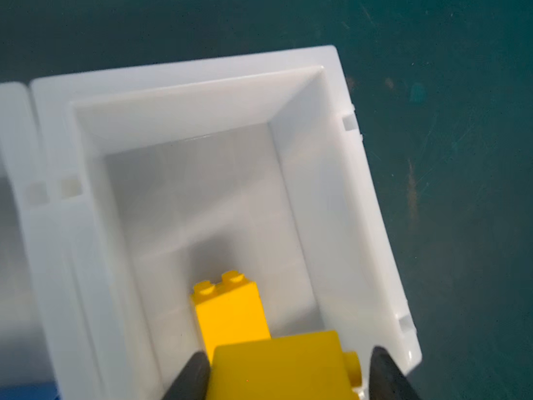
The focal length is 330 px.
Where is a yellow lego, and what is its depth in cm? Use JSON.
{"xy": [228, 306], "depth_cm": 16.0}
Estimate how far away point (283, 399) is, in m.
0.08
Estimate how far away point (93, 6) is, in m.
0.19
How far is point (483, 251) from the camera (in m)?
0.27
